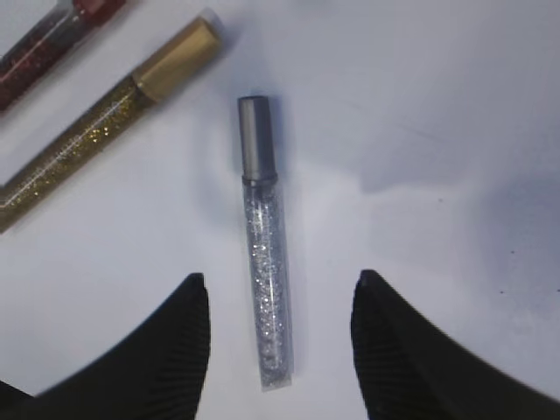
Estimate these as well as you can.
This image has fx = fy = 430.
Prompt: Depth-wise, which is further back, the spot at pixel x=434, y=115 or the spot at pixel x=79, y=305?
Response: the spot at pixel x=79, y=305

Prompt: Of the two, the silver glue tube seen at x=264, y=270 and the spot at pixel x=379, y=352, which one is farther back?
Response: the silver glue tube seen at x=264, y=270

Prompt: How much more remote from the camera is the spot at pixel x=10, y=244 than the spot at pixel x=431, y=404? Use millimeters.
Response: ~131 mm

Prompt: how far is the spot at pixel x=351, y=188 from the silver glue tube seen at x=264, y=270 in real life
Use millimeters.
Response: ~48 mm

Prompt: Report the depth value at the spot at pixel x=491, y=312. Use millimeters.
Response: ~179 mm

